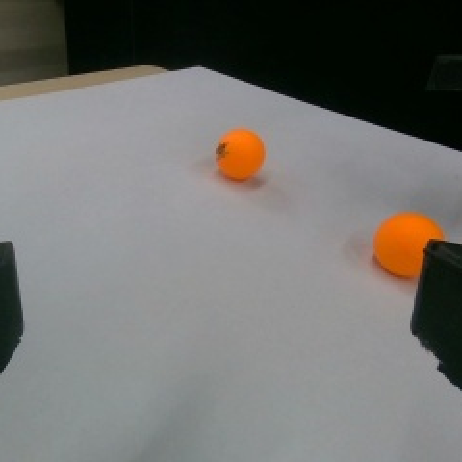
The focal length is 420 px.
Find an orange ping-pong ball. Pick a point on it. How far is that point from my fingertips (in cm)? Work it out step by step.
Where the fingertips would meet: at (211, 255), depth ≈ 11.2 cm
Orange ping-pong ball: at (403, 235), depth ≈ 24.8 cm
Forward = object depth − fingertip depth = 24.8 − 11.2 = 13.6 cm
Right of the fingertips ≈ 12.8 cm
Down from the fingertips ≈ -0.3 cm
Straight-line distance = √(forward² + right² + down²) = √(13.6² + 12.8² + (-0.3)²) = 18.7 cm
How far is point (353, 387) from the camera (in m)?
0.190
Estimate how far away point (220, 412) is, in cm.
17.1
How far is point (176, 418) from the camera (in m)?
0.166
